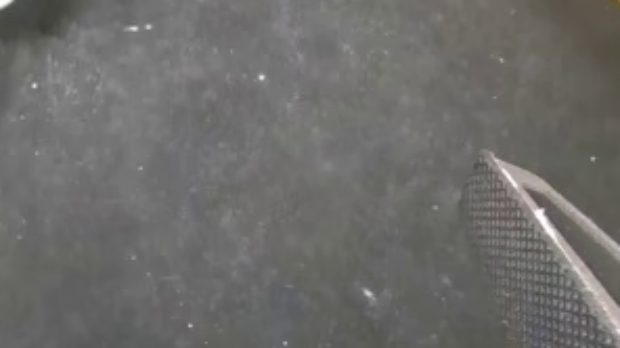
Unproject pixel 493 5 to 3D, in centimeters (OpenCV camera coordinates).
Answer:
(6.6, -6.3, 27.6)

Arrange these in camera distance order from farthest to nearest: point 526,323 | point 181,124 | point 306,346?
point 181,124 > point 306,346 > point 526,323

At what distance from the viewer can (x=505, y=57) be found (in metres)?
0.268

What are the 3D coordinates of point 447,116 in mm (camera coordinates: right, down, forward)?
(47, -20, 257)

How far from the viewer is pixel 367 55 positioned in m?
0.265

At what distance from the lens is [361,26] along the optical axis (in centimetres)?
27.0

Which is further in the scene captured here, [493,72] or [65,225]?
[493,72]

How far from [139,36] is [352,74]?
0.273ft

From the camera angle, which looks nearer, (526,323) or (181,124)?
(526,323)

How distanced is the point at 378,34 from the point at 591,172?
0.287 ft

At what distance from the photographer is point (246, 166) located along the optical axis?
0.805 ft

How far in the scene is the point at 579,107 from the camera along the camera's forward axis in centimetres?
26.1

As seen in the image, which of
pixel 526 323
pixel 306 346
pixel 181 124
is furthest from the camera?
pixel 181 124

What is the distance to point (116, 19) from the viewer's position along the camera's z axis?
0.869ft

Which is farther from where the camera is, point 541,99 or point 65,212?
point 541,99

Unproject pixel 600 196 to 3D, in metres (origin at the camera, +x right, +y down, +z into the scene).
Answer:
(0.093, 0.008, 0.249)

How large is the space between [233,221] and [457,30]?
0.111 meters

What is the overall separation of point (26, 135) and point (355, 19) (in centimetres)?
13.3

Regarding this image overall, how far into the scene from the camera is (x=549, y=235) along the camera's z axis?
102 mm

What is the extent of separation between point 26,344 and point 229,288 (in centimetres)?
7.2

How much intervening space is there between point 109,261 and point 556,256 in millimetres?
166

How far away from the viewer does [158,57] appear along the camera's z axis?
10.23 inches

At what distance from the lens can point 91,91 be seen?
25.2 centimetres
